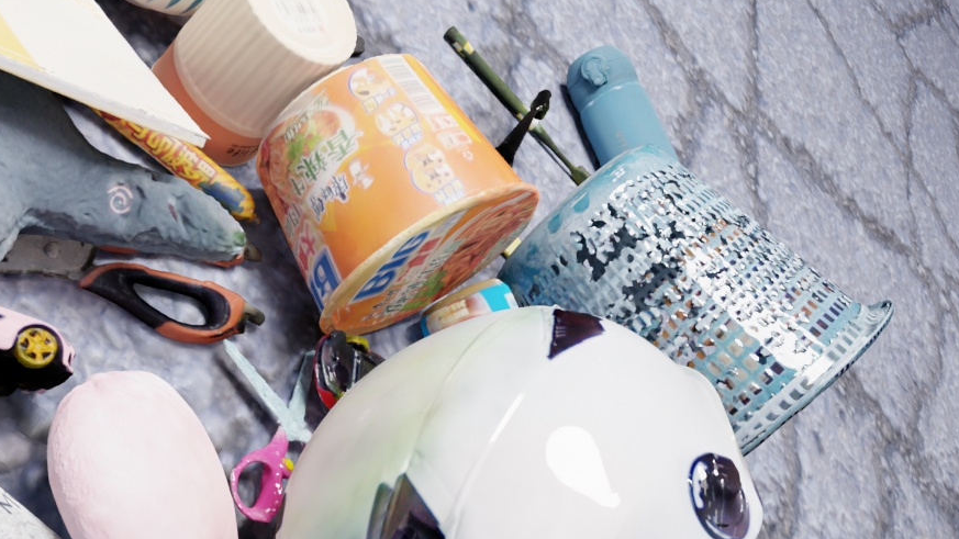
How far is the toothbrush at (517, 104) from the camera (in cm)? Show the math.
Edges: (449, 27), (584, 180)
Physical size parallel to the image plane ≈ 17.4 cm
Size in pixels = √((584 - 449)² + (180 - 27)²) = 204 px
Focal length ≈ 1010 px
Distance from the camera = focal length × physical size / size in pixels = 1010 × 17.4 / 204 = 86.1 cm
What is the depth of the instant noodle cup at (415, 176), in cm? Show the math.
Edges: (322, 332), (522, 179)
Physical size parallel to the image plane ≈ 15.1 cm
Size in pixels = √((522 - 322)² + (332 - 179)²) = 252 px
Distance from the camera = focal length × physical size / size in pixels = 1010 × 15.1 / 252 = 60.5 cm
